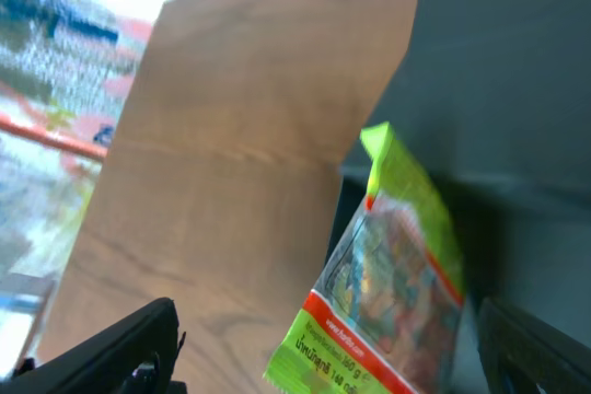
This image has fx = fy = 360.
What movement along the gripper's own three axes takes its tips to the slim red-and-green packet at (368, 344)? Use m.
Right: 0.022 metres; down: 0.065 metres; forward: 0.054 metres.

